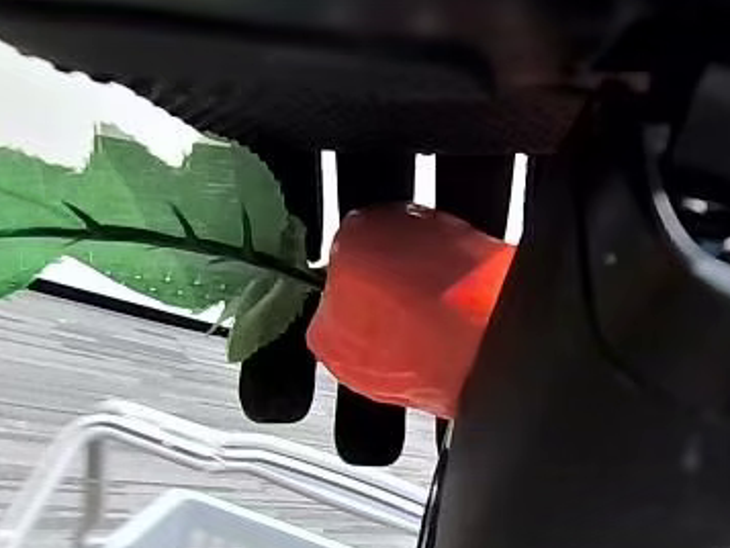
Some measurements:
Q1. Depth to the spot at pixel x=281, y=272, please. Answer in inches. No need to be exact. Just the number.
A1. 5

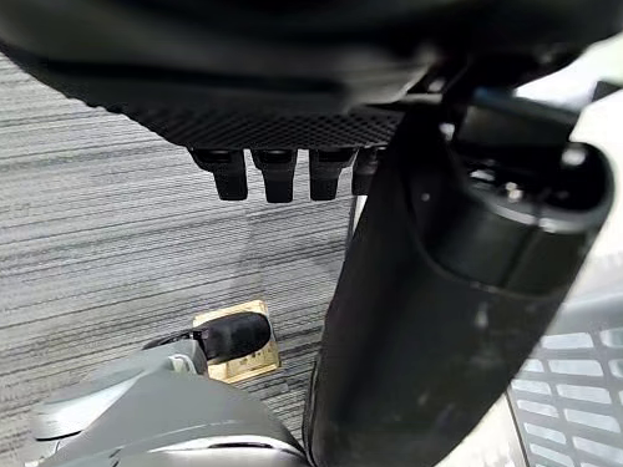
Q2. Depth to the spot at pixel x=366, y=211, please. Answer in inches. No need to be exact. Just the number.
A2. 3

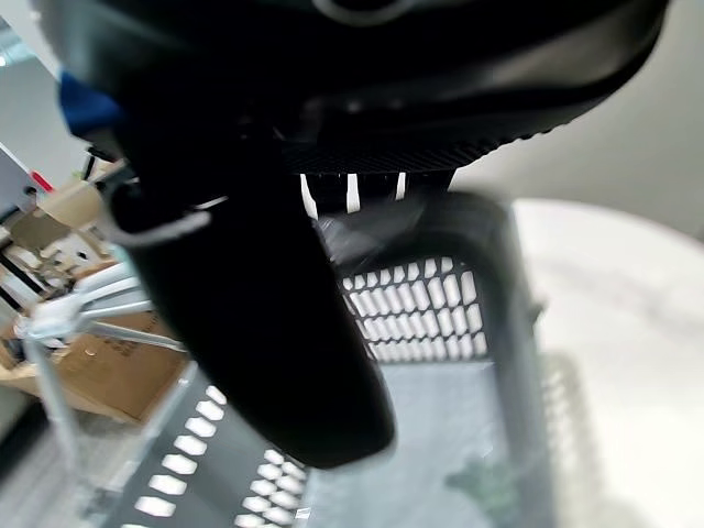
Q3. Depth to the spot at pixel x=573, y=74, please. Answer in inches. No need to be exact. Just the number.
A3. 2

